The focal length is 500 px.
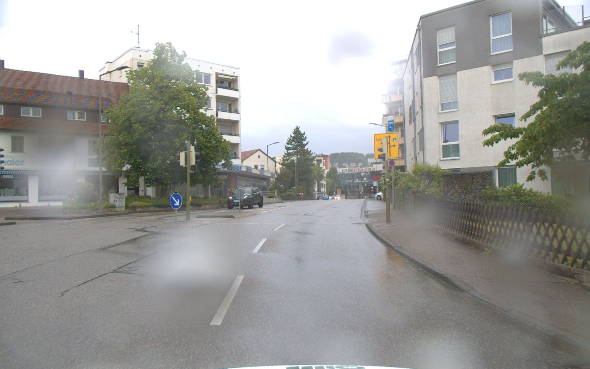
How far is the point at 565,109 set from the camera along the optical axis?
1029 centimetres

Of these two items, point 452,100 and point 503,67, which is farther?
point 452,100

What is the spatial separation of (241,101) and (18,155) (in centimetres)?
2752

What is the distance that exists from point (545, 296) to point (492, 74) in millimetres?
25714

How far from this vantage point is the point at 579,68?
1002cm

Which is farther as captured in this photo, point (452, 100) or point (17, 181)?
point (17, 181)

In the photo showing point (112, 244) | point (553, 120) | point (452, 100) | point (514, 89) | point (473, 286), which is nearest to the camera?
point (473, 286)

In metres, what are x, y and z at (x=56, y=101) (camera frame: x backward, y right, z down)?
(-47.83, -23.47, -7.38)

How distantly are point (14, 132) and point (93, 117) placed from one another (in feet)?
23.7

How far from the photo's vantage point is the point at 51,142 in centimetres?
4593

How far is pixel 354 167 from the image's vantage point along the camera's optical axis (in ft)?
99.1

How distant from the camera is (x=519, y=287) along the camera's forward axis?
706 centimetres

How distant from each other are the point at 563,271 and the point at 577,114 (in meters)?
4.28

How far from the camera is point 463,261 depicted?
9.20m

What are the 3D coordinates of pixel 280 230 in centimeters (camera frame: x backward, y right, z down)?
(-1754, -67, 164)

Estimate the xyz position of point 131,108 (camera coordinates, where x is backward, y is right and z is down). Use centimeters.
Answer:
(-4004, -1362, -561)

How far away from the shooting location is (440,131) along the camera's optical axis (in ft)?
105

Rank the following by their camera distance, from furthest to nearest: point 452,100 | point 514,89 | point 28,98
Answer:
point 28,98 → point 452,100 → point 514,89

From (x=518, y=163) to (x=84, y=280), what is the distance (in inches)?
448

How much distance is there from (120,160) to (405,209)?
81.8 feet

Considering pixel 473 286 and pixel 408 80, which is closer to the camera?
pixel 473 286

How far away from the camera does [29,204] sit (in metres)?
44.5

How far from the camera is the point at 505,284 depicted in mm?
7238
